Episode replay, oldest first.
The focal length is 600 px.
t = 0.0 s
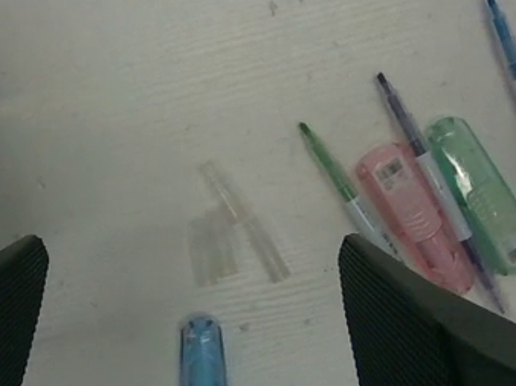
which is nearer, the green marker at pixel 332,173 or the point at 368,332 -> point at 368,332
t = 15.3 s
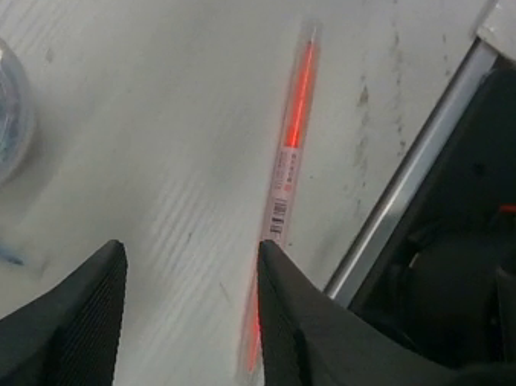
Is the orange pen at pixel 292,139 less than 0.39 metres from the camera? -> yes
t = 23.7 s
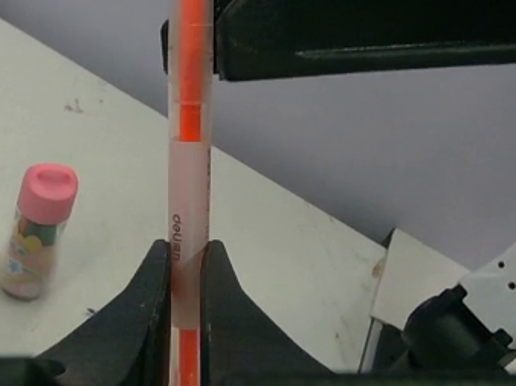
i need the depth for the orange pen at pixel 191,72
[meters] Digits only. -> 0.131
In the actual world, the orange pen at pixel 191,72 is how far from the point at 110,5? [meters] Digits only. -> 0.764
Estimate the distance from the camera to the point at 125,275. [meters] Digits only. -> 0.576
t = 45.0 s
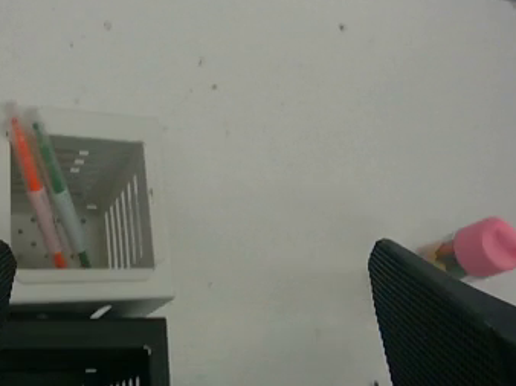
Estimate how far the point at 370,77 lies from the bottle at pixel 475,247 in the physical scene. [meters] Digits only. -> 0.255
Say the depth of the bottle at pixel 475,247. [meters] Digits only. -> 0.456
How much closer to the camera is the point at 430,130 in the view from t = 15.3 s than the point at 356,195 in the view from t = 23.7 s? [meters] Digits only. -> 0.569
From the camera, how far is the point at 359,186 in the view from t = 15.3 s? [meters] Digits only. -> 0.266
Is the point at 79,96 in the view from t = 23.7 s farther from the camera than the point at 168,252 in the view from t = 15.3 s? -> yes
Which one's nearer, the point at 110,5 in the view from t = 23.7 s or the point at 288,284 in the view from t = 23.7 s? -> point at 288,284 in the view from t = 23.7 s
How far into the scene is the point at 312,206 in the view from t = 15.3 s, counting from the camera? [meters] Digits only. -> 0.259
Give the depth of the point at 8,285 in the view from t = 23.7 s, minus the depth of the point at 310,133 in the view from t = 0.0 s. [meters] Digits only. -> 0.191
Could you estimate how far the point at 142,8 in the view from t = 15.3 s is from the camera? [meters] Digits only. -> 0.234
